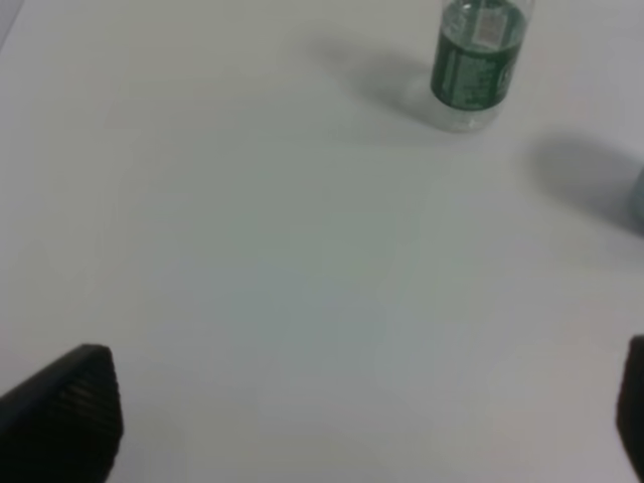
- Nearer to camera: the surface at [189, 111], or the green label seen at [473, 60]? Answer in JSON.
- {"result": "green label seen at [473, 60]"}
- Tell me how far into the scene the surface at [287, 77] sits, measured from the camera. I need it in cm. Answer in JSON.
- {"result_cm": 43.8}
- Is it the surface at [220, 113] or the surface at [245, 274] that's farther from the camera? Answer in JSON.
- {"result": "surface at [220, 113]"}
